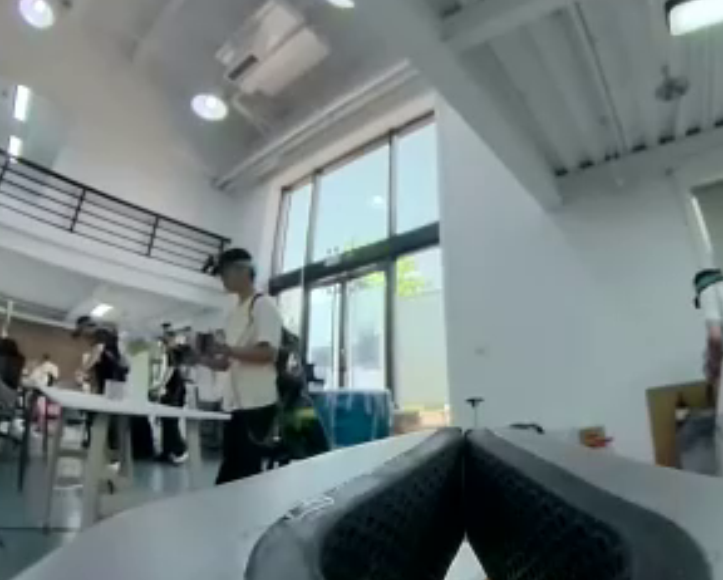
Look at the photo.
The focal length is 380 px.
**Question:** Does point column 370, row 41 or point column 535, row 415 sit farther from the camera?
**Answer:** point column 370, row 41

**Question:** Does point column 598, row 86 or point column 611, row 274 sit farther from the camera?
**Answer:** point column 611, row 274

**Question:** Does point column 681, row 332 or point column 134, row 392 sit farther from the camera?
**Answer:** point column 681, row 332

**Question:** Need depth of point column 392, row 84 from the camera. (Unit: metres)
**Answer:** 4.52

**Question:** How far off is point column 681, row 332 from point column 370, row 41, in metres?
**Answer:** 5.13

